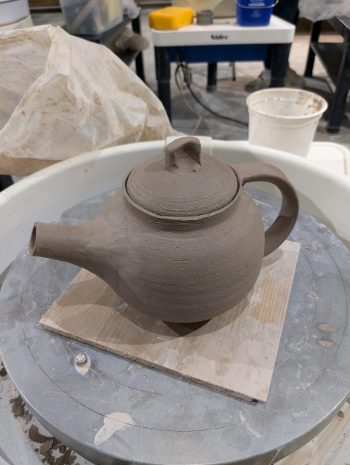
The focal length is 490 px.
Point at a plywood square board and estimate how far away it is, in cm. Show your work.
Location: (188, 346)
Edges: (40, 322), (280, 333)
Size in the image = √((280 − 40)² + (333 − 322)²) = 240 px
True size ≈ 24.7 cm
Depth = focal length × true size ÷ size in the image = 490 × 24.7 ÷ 240 = 50.4 cm
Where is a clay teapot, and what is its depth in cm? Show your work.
Location: (176, 233)
Edges: (32, 253), (296, 209)
Size in the image = √((296 − 32)² + (253 − 209)²) = 268 px
True size ≈ 25.0 cm
Depth = focal length × true size ÷ size in the image = 490 × 25.0 ÷ 268 = 45.7 cm
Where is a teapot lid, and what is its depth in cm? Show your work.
Location: (182, 182)
Edges: (126, 183), (236, 180)
Size in the image = √((236 − 126)² + (183 − 180)²) = 110 px
True size ≈ 10.2 cm
Depth = focal length × true size ÷ size in the image = 490 × 10.2 ÷ 110 = 45.4 cm
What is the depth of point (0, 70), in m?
0.66
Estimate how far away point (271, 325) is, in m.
0.51
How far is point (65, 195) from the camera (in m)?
0.71
